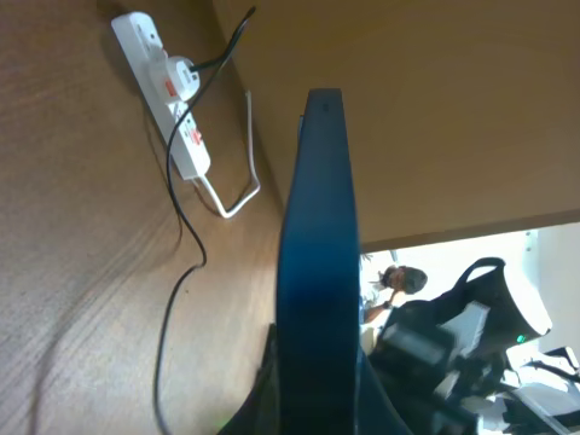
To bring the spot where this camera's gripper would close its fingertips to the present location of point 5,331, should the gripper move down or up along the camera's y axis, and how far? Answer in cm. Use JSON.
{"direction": "down", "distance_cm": 4.2}

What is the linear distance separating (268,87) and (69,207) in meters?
0.609

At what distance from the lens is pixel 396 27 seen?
0.769m

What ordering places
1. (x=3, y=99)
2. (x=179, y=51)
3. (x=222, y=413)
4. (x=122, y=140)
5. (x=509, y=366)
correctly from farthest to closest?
(x=179, y=51)
(x=222, y=413)
(x=122, y=140)
(x=509, y=366)
(x=3, y=99)

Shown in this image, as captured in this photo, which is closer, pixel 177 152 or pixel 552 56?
pixel 177 152

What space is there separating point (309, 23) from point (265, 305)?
571mm

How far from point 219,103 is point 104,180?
38.1cm

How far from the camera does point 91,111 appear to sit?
0.405 metres

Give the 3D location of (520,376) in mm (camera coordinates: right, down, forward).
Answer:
(223, 155, 358)

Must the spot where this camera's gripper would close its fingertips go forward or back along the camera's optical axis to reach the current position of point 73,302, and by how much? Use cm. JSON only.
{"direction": "forward", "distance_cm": 24.1}

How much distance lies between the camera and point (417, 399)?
0.239 metres

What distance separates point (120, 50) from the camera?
0.474 meters

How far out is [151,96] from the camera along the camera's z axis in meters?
0.497

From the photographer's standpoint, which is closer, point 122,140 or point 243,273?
point 122,140

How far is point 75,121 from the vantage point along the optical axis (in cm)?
38.1

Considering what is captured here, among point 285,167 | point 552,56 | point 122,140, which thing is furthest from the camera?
point 285,167

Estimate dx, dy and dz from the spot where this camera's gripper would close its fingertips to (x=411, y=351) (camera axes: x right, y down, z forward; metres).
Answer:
(0.070, 0.052, 0.151)

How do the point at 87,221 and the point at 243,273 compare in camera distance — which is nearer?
the point at 87,221

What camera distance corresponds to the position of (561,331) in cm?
280.7

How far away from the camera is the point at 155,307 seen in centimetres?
43.6

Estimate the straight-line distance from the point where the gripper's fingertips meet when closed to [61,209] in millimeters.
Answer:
321

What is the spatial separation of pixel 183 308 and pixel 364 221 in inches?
23.94

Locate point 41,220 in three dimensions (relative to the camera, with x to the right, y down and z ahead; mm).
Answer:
(-193, 2, 325)

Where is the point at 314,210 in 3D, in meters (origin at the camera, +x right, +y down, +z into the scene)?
(0.004, -0.001, 0.061)

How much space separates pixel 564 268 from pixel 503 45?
8.140ft

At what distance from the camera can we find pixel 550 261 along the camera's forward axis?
257.5 centimetres

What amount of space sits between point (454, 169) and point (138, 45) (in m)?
0.702
